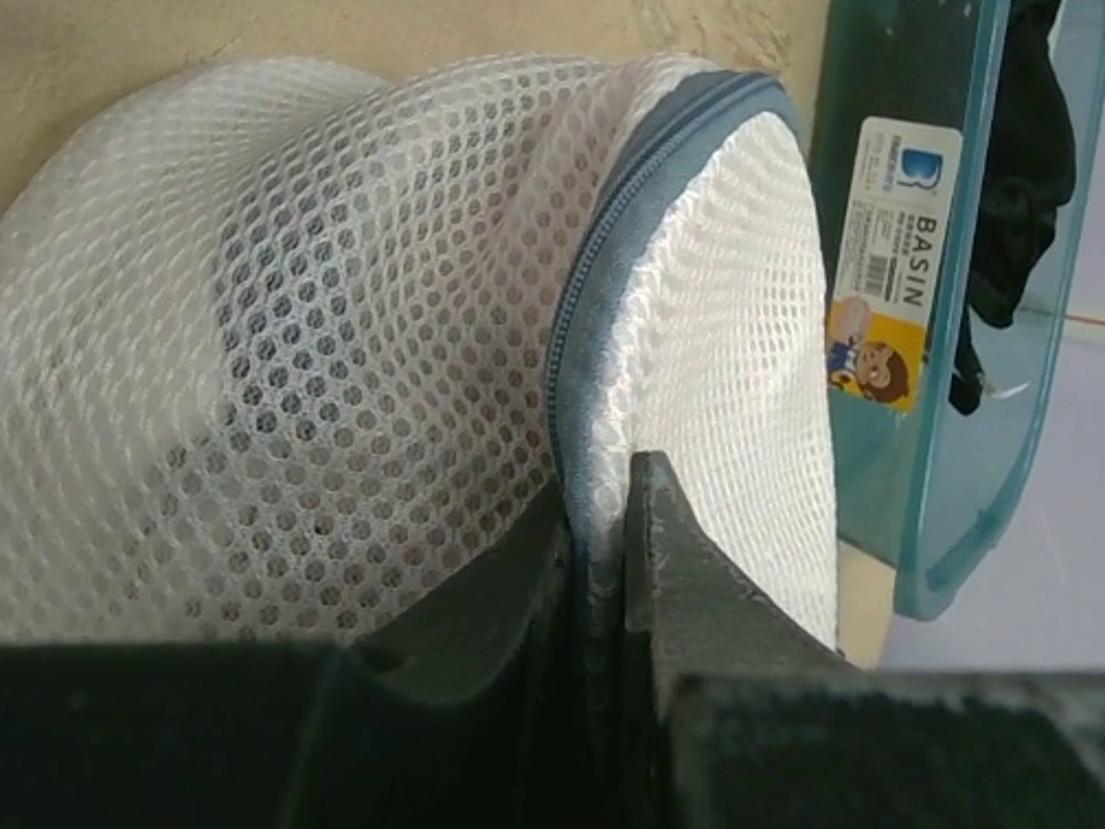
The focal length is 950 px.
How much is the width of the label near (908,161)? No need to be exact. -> About 2 inches, judging by the image.
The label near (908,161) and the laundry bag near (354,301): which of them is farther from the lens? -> I'd go with the label.
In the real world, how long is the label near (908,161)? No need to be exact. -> Approximately 5 inches.
